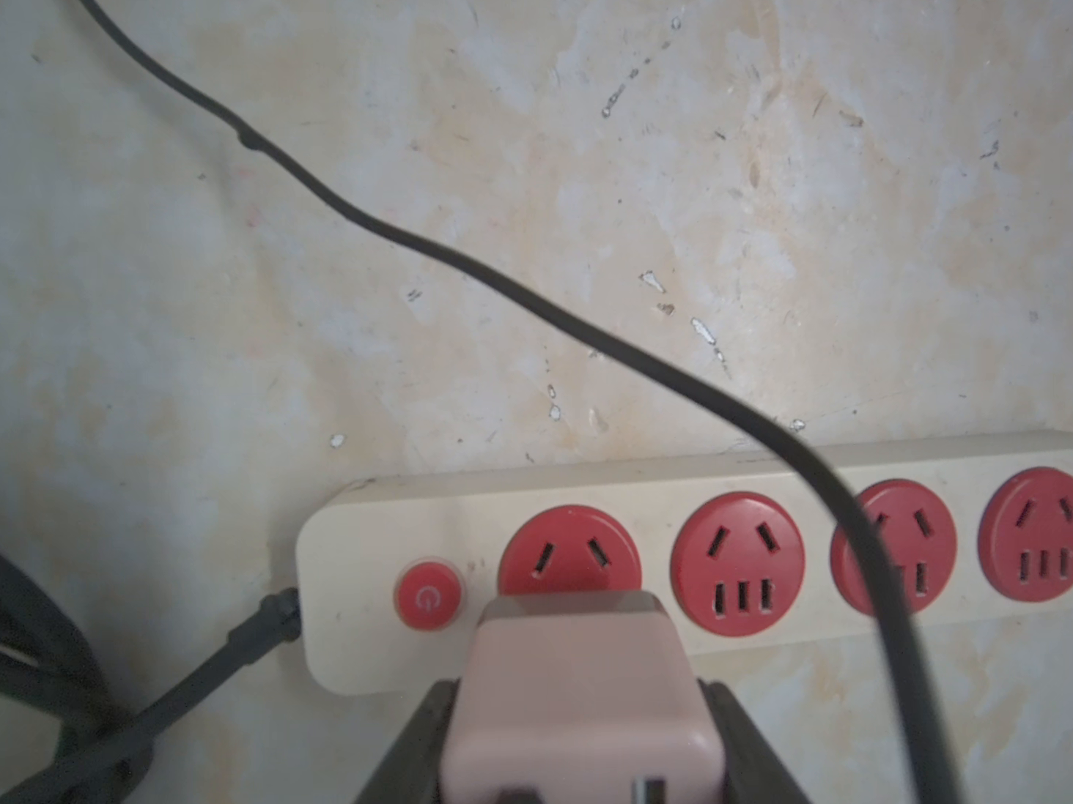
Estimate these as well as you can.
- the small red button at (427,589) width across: 16mm
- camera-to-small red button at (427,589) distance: 118mm
